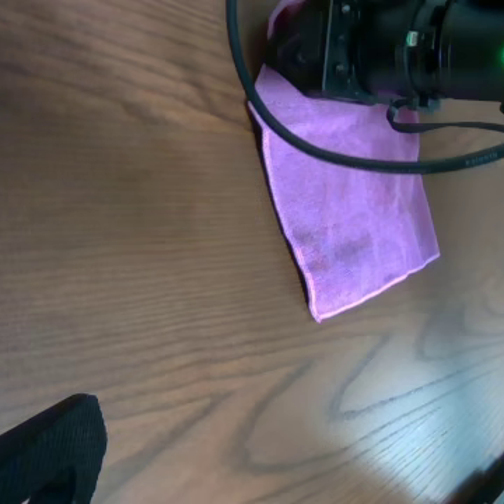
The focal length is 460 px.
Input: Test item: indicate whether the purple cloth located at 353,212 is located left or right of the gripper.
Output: Right.
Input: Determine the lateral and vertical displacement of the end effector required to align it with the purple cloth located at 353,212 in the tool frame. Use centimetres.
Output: 4.7 centimetres to the right, 8.0 centimetres down.
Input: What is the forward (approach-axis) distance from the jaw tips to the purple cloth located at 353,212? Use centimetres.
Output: Around 32.8 centimetres.
